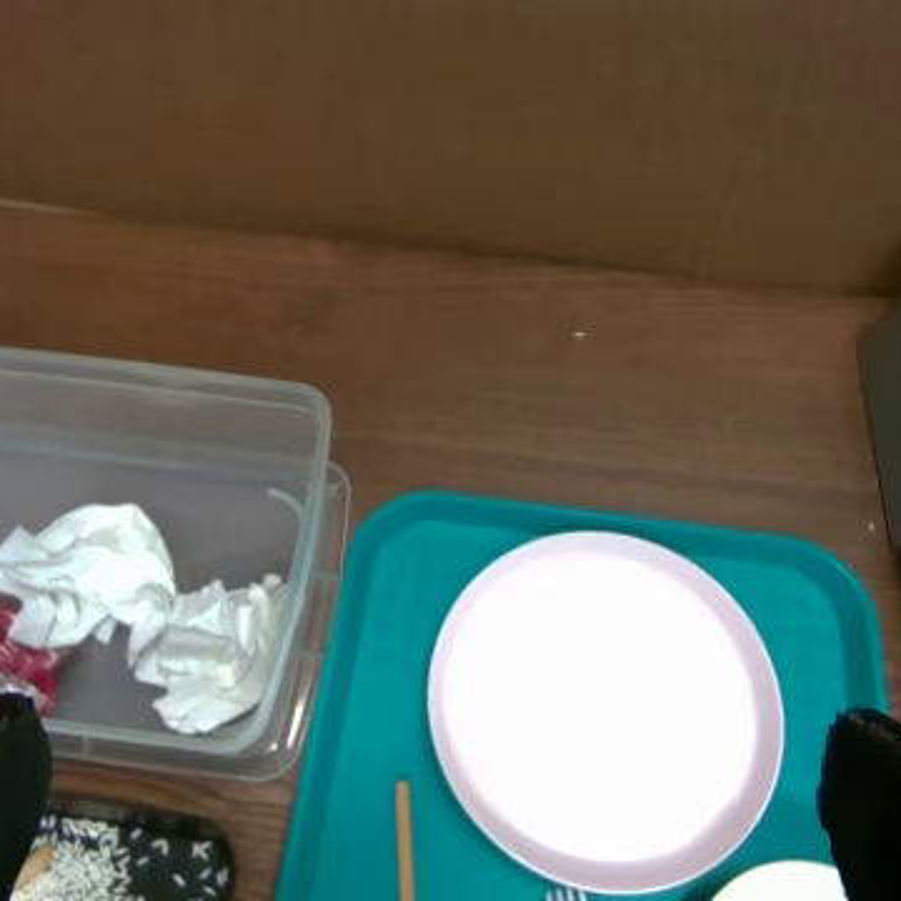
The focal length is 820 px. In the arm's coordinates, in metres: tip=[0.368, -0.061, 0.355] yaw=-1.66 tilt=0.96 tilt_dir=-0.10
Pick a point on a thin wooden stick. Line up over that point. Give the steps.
Thin wooden stick: at (404, 789)
Where the gripper would land: (414, 864)
Gap right in the image ≈ -0.006 m
Gap up in the image ≈ 0.035 m
Image right, in the arm's axes = (cos(yaw), sin(yaw)) = (cos(-1.66), sin(-1.66)) = (-0.089, -0.996)
Image up, in the arm's axes = (-sin(yaw), cos(yaw)) = (0.996, -0.089)
Move = gap right × image right + gap up × image up = -0.006 × (-0.089, -0.996) + 0.035 × (0.996, -0.089) = (0.035, 0.003) m
Target = tip + move = (0.368, -0.061) + (0.035, 0.003) = (0.403, -0.058) m
Length of the move = √(0.035² + 0.003²) = 0.035 m
Lined up to begin with (within 0.02 m)? 0.035 ≥ 0.02, so no
